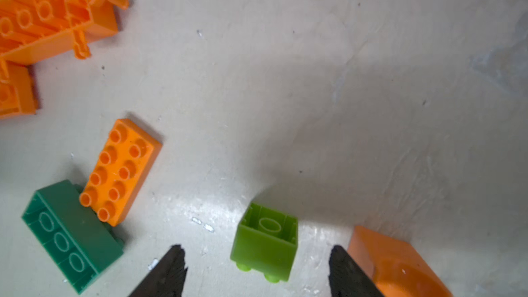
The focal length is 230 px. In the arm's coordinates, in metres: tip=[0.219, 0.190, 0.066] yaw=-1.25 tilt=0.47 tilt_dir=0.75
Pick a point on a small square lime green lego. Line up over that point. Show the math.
Small square lime green lego: pixel (266, 241)
Going straight down, the gripper lands at: (262, 240)
Gap right in the picture ≈ 0.002 m
Gap up in the picture ≈ -0.001 m
Picture right, in the arm's axes = (cos(yaw), sin(yaw)) = (cos(-1.25), sin(-1.25)) = (0.315, -0.949)
Picture up, in the arm's axes = (-sin(yaw), cos(yaw)) = (0.949, 0.315)
Move = gap right · picture right + gap up · picture up = 0.002 · (0.315, -0.949) + (-0.001) · (0.949, 0.315) = (0.000, -0.002) m
Goal = tip + move = (0.219, 0.190) + (0.000, -0.002) = (0.219, 0.188) m
Distance to move = √(0.000² + (-0.002)²) = 0.002 m
Lined up before moving (within 0.02 m)? 0.002 < 0.02, so yes
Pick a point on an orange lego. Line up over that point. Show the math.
Orange lego: pixel (129, 153)
Going straight down, the gripper lands at: (262, 240)
Gap right in the picture ≈ -0.087 m
Gap up in the picture ≈ 0.037 m
Picture right, in the arm's axes = (cos(yaw), sin(yaw)) = (cos(-1.25), sin(-1.25)) = (0.315, -0.949)
Picture up, in the arm's axes = (-sin(yaw), cos(yaw)) = (0.949, 0.315)
Move = gap right · picture right + gap up · picture up = -0.087 · (0.315, -0.949) + 0.037 · (0.949, 0.315) = (0.008, 0.094) m
Goal = tip + move = (0.219, 0.190) + (0.008, 0.094) = (0.227, 0.284) m
Distance to move = √(0.008² + 0.094²) = 0.094 m
Lined up before moving (within 0.02 m)? 0.094 ≥ 0.02, so no
